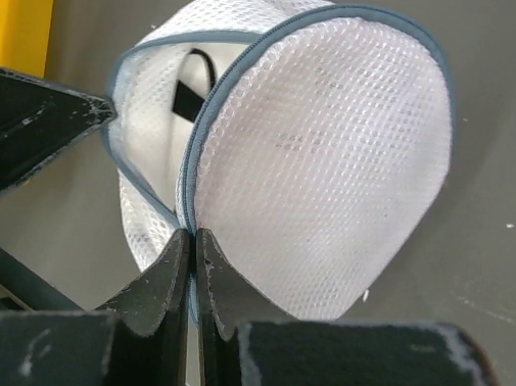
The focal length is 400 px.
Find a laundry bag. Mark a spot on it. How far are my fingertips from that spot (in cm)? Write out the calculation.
Where the fingertips would meet: at (194, 238), depth ≈ 14.9 cm
Laundry bag: at (310, 154), depth ≈ 15.8 cm
Forward = object depth − fingertip depth = 15.8 − 14.9 = 0.9 cm
Right of the fingertips ≈ 4.5 cm
Down from the fingertips ≈ -3.2 cm
Distance = √(forward² + right² + down²) = √(0.9² + 4.5² + (-3.2)²) = 5.6 cm
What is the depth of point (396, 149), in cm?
17.5
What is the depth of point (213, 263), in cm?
10.5
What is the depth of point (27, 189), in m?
0.345
